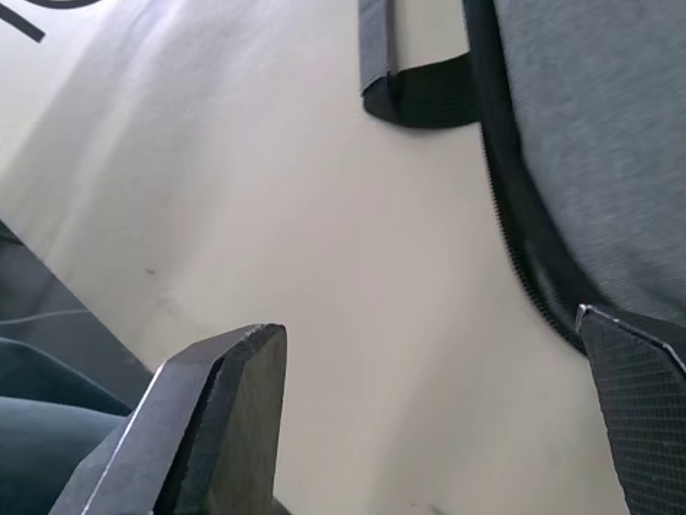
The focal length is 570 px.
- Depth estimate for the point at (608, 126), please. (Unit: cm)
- 11.4cm.
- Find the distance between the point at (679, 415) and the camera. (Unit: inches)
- 2.7in.
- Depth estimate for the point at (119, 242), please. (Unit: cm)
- 28.8cm.
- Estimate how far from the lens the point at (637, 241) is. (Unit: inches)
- 4.1in.
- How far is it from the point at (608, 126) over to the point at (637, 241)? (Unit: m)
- 0.026m.
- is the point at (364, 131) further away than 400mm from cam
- No.
